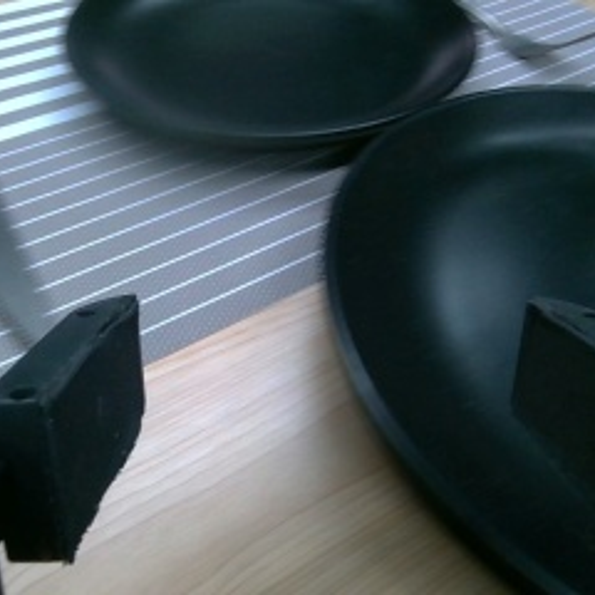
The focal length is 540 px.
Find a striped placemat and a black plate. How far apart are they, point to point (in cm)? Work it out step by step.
Striped placemat: at (177, 224), depth ≈ 22.0 cm
Black plate: at (256, 73), depth ≈ 28.2 cm
Gap in the image plane ≈ 9.3 cm
Depth gap = 28.2 - 22.0 = 6.2 cm
Distance = √(gap in the image plane² + depth gap²) = √(9.3² + 6.2²) = 11.2 cm
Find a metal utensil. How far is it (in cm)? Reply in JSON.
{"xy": [524, 45], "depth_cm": 32.0}
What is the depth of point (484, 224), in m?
0.201
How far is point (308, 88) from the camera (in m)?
0.273
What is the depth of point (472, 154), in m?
0.214
